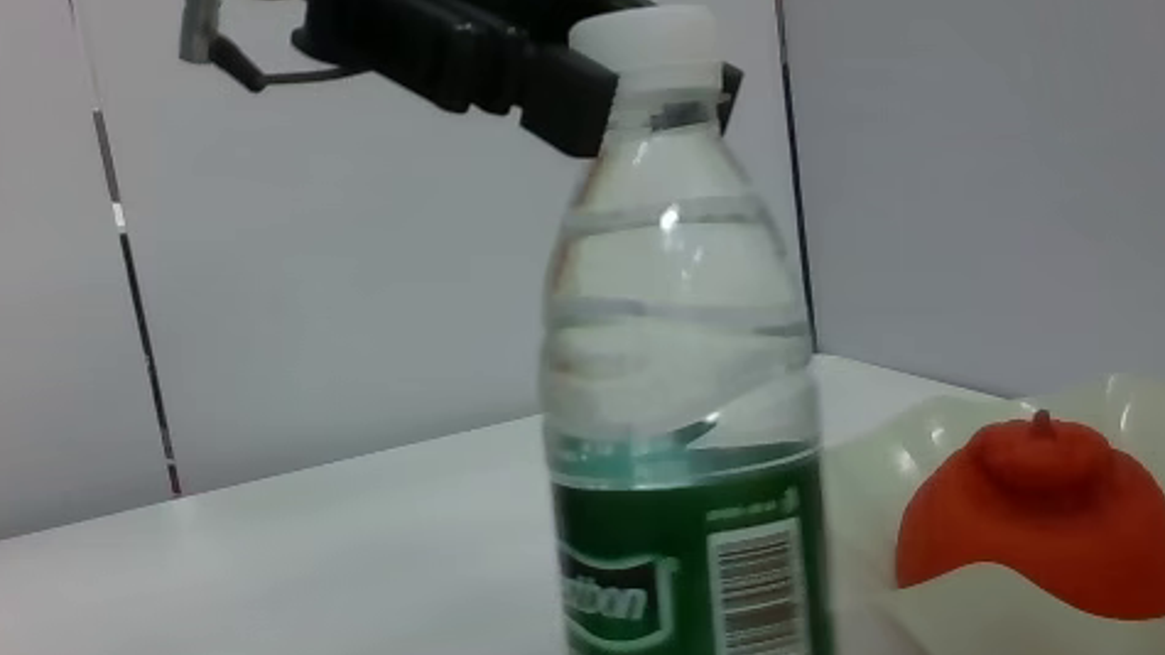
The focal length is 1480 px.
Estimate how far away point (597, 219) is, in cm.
33.8
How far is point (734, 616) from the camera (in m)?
0.33
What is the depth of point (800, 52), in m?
0.90
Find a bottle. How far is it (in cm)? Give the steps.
Position in the image: (683, 432)
Edge pixels: (547, 449), (818, 424)
Span in the image = √((818 − 547)² + (449 − 424)²) = 272 px
Physical span ≈ 6.3 cm
Distance = focal length × physical span / span in the image = 1480 × 6.3 / 272 = 34.3 cm
